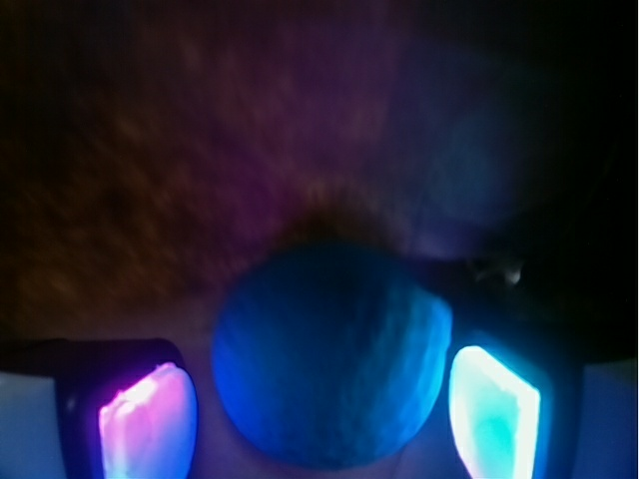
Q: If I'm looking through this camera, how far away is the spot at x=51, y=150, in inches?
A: 2.2 inches
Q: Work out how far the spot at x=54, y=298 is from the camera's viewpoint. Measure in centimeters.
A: 7.2 centimeters
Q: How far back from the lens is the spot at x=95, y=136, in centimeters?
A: 5.7 centimeters
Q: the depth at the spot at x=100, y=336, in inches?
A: 3.1 inches
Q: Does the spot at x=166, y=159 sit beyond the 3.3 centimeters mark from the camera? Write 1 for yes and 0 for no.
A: 1
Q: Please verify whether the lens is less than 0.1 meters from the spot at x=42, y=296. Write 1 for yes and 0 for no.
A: 1
